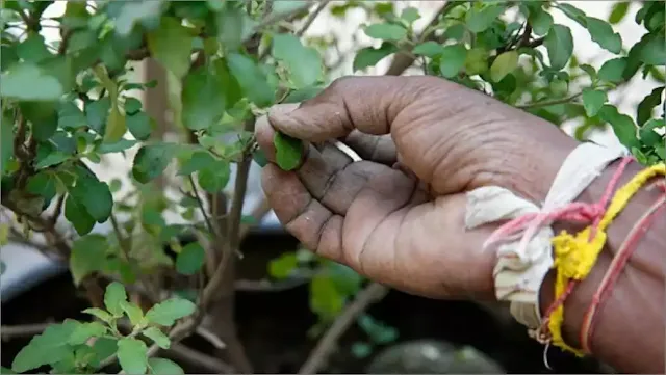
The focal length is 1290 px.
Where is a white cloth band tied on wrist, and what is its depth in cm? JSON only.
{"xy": [538, 247], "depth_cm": 43.6}
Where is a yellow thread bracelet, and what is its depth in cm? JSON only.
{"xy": [588, 250], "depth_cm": 43.7}
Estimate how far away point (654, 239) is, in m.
0.442
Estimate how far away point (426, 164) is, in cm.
47.6
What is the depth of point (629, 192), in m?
0.445
